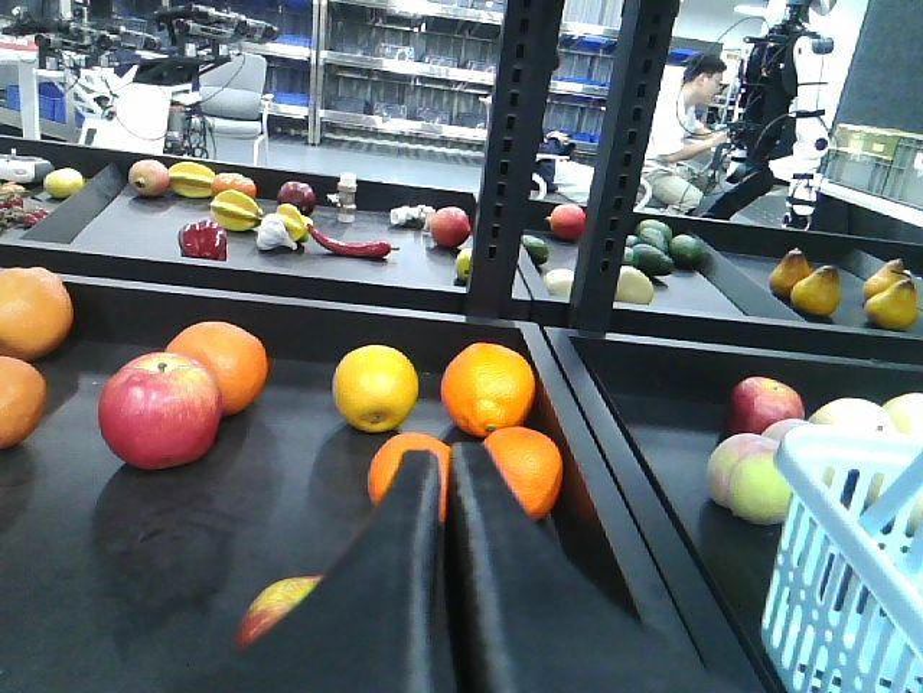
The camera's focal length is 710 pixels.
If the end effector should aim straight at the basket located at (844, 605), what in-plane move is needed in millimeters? right: 220 millimeters, then down: 220 millimeters
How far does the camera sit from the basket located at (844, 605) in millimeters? 394 millimeters
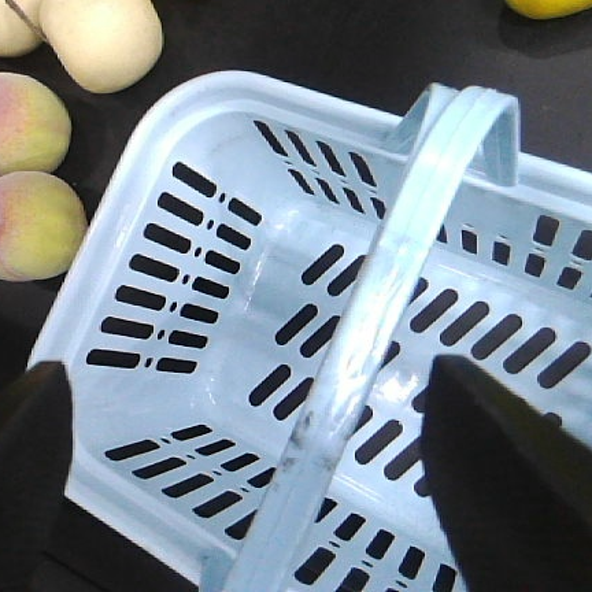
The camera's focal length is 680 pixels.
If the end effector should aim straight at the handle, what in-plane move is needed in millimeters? right: 50 millimeters, then up: 35 millimeters
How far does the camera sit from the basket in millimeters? 430 millimeters
